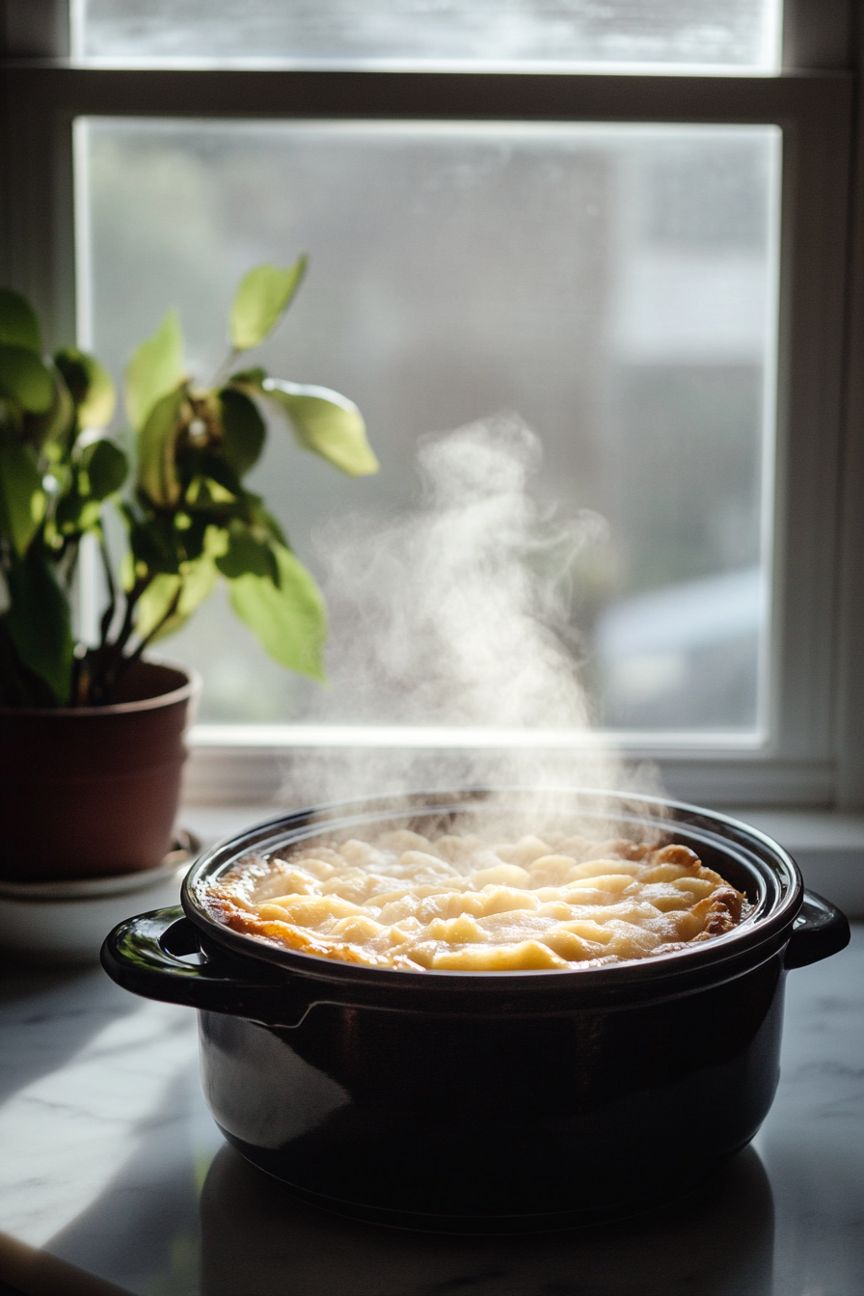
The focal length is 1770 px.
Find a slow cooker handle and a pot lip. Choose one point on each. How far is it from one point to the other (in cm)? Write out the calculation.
Slow cooker handle: pixel (192, 983), depth ~ 76.8 cm
Pot lip: pixel (534, 980), depth ~ 72.9 cm
Offset across the image ~ 14.7 cm
Depth offset = 76.8 - 72.9 = 3.9 cm
Total distance = sqrt(offset across the image**2 + depth offset**2) = sqrt(14.7**2 + 3.9**2) = 15.2 cm
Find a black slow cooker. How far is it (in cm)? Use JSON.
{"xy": [486, 1039], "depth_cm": 73.6}
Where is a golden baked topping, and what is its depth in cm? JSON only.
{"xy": [478, 901], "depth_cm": 86.5}
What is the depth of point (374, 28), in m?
1.261
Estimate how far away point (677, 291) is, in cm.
129.6
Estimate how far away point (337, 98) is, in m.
1.247
